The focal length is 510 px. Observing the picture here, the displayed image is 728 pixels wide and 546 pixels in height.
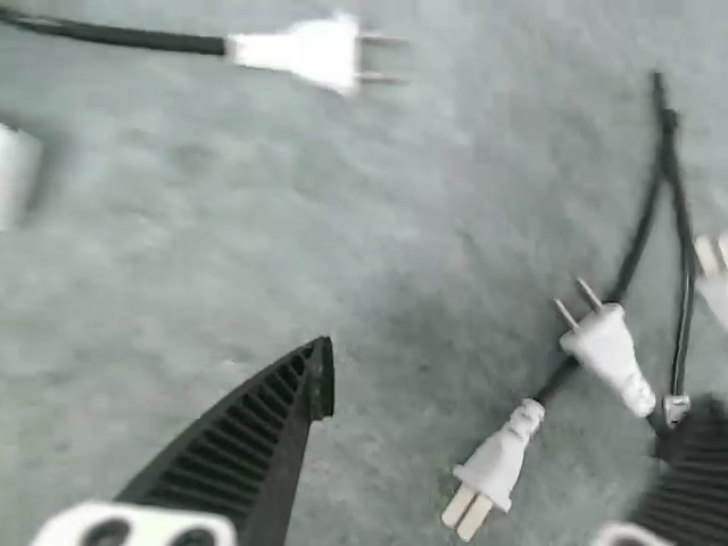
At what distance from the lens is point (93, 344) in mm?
167

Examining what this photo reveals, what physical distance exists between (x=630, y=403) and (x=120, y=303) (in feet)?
0.623

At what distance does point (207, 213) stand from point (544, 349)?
0.138 m

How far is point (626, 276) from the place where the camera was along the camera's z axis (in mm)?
211

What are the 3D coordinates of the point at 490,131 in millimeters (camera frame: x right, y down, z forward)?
(45, -55, 199)

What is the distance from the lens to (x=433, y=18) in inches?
7.63

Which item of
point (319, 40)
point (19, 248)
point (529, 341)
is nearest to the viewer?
point (19, 248)

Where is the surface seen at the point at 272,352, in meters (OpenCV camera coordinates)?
(-0.036, 0.027, 0.180)

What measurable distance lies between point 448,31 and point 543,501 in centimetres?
18.7

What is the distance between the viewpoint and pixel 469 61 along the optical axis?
0.647 feet

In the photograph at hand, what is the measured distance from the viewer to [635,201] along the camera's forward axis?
0.215 metres

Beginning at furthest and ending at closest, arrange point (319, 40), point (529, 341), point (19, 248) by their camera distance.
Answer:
point (529, 341) → point (319, 40) → point (19, 248)

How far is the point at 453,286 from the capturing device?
0.195 meters

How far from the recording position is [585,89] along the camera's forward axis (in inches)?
8.25

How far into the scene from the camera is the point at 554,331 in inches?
8.11

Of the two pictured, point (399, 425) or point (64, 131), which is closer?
point (64, 131)

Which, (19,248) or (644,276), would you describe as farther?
(644,276)

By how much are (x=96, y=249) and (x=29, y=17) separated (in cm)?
7.6

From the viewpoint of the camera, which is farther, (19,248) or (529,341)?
(529,341)

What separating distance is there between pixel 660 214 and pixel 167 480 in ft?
0.699

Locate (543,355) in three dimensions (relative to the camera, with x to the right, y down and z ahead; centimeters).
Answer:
(6.7, 3.2, 20.5)

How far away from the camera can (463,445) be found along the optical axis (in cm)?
19.6

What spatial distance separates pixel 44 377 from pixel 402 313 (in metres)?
0.119
